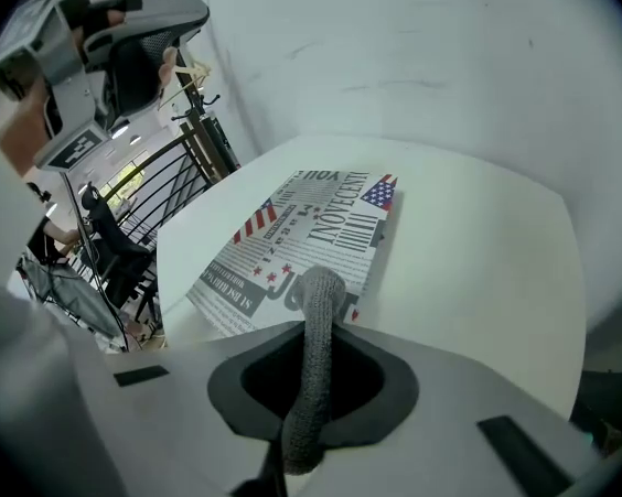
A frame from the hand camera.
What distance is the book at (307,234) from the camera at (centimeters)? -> 17.6 centimeters
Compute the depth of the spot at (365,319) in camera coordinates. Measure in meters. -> 0.134 meters
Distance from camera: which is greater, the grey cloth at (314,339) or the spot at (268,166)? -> The spot at (268,166)
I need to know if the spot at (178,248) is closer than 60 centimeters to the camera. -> Yep
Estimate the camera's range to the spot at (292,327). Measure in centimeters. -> 9.4 centimeters
